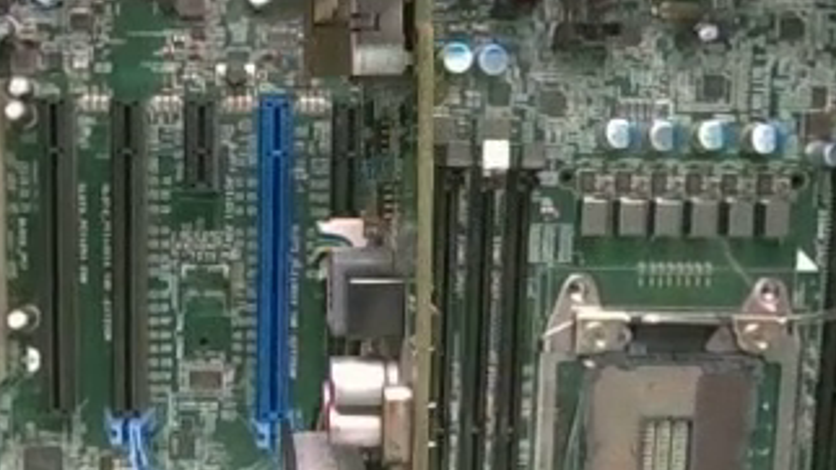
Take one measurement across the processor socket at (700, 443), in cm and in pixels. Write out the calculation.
Actual span ≈ 7.6 cm
Opposite edges: (537, 442), (791, 445)
Apparent span = √((791 − 537)² + (445 − 442)²) = 254 px
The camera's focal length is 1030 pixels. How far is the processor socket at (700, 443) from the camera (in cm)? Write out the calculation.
Distance = focal length × actual span / apparent span = 1030 × 7.6 / 254 = 30.8 cm
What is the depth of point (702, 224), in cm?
28.7
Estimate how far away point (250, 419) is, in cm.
29.7
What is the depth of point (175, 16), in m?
0.286
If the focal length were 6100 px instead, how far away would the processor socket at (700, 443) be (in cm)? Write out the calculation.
Distance = focal length × actual span / apparent span = 6100 × 7.6 / 254 = 182.5 cm
